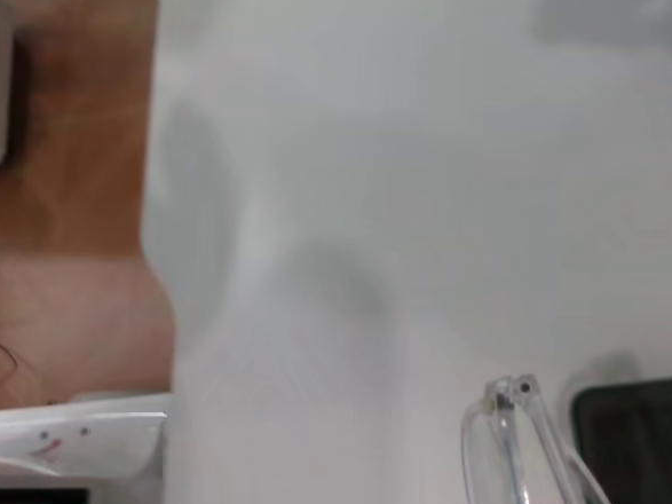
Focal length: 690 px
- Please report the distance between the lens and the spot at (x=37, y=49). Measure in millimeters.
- 1357 mm
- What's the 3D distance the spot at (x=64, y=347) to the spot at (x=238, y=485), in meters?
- 0.903 m
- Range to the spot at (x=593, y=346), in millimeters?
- 315 mm
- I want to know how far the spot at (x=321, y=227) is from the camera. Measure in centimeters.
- 36.2 cm
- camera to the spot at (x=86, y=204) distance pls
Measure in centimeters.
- 122.4 cm
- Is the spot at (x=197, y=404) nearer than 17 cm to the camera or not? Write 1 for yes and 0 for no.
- 0
